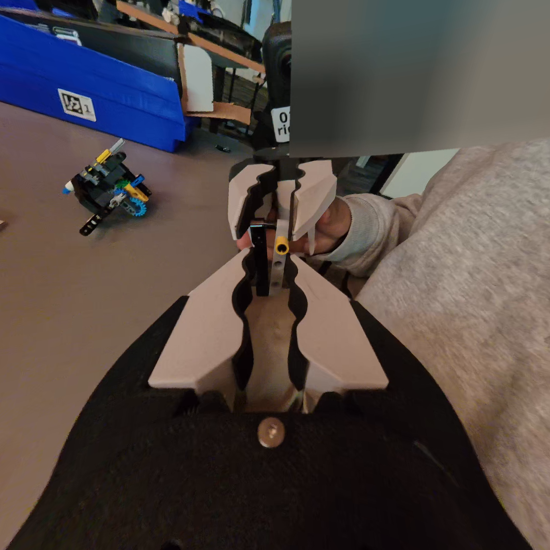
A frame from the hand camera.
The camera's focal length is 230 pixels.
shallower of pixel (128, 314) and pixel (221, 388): Pixel (221, 388)
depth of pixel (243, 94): 157 inches
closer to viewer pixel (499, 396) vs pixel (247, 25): Pixel (499, 396)
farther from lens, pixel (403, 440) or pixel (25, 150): Pixel (25, 150)
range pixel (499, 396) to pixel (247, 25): 132 inches
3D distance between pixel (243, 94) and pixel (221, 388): 199 inches
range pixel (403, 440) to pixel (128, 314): 8 inches
